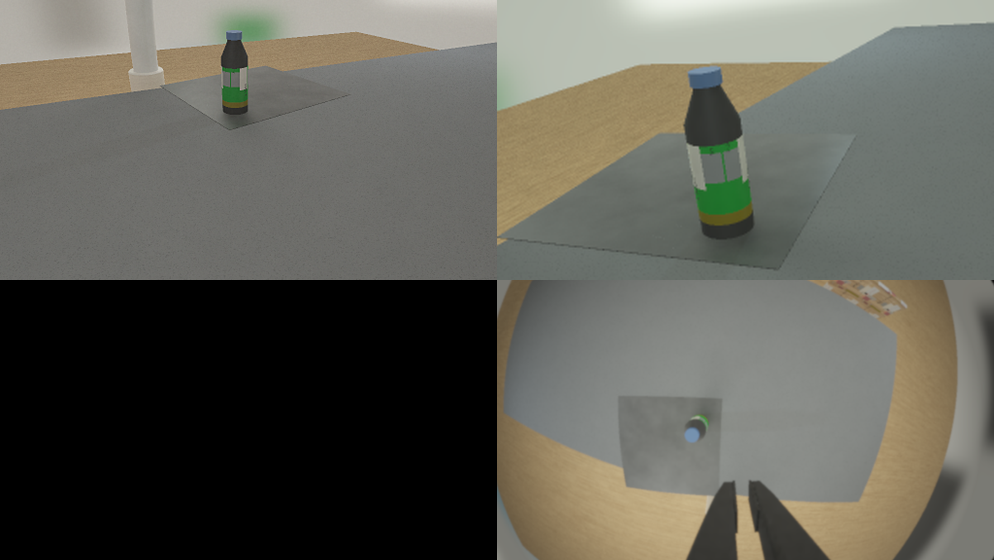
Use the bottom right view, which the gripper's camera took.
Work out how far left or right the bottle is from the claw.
The horizontal offset in the image from the tool tip to the bottle is 0.075 meters to the left.

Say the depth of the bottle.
In this image, the depth of the bottle is roughly 0.402 meters.

